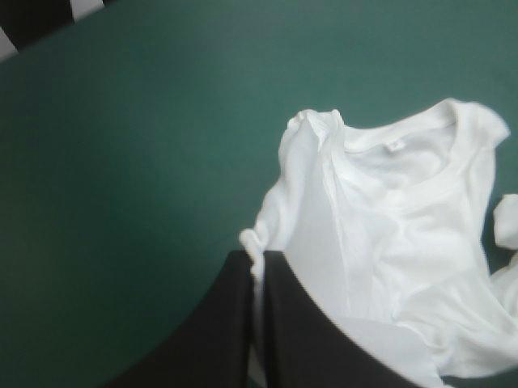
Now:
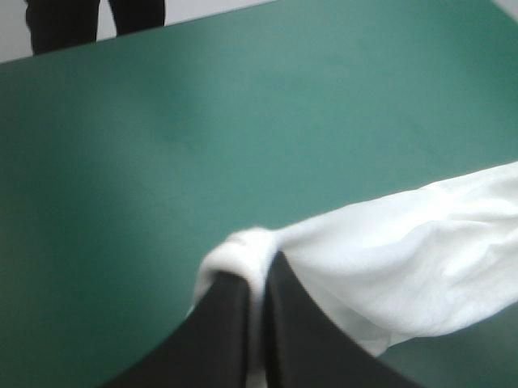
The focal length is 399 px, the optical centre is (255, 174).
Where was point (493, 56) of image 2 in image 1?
out of view
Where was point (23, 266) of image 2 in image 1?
[47, 368]
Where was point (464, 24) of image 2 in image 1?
out of view
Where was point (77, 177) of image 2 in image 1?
[85, 236]
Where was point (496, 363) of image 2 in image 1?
out of view
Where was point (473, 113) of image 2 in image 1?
out of view
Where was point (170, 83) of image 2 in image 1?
[173, 79]
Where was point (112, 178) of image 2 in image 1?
[128, 229]
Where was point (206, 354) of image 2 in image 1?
on the gripper
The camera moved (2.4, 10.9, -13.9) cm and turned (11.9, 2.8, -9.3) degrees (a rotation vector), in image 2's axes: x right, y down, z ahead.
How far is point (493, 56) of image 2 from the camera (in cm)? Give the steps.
Match in image 1: out of view, so can't triangulate
Depth by eye ≈ 68.4 cm
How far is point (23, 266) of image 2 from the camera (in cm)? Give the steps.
Match in image 1: (47, 368)
Lens distortion: small
With the camera's turn undone = (47, 368) rotated by (-11.9, -2.8, 9.3) degrees = (-49, 445)
Parallax in y = 445 - 266 = 179 px
Pixels from centre = 445 - 174 = 271 px
Depth = (focal length · move down - pixels from centre · move ahead) / parallax = (399 · 10.9 - 271 · (-13.9)) / 179 = (4349.1 - (-3766.9)) / 179 = 8116 / 179 = 45.3 cm
